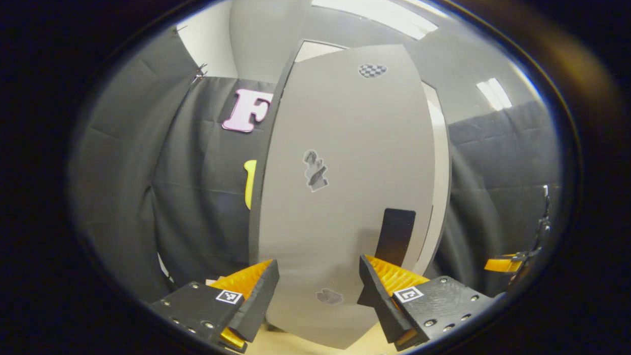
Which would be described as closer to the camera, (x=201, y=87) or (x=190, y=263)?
(x=190, y=263)

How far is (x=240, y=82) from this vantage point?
84.3cm

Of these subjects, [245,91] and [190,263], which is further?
[245,91]

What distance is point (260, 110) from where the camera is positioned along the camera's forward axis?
0.868 meters

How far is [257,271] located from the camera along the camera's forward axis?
0.109 m

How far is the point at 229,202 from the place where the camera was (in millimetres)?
743

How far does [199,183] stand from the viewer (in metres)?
0.674

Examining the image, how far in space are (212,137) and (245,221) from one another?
1.784 ft

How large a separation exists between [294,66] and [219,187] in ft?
2.335

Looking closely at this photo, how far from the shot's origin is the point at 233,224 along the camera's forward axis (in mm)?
735

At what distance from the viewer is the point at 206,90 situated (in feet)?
2.374

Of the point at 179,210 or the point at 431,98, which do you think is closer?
the point at 431,98

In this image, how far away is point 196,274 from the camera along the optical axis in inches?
22.38

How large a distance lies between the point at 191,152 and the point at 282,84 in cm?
68.5

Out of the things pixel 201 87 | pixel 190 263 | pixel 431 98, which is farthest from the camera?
pixel 201 87

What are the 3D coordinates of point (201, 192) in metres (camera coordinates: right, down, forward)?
(-0.579, 0.086, 0.676)

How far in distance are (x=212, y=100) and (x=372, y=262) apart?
1.115 metres

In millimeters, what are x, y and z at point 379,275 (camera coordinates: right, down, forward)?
(49, 84, 94)

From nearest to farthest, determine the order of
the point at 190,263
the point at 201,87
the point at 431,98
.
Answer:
the point at 431,98 → the point at 190,263 → the point at 201,87

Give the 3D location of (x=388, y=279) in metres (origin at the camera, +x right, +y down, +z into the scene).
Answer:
(0.054, 0.083, 0.086)

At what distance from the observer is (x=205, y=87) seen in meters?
0.718

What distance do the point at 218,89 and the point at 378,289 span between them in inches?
47.54

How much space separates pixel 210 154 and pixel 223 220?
402 millimetres
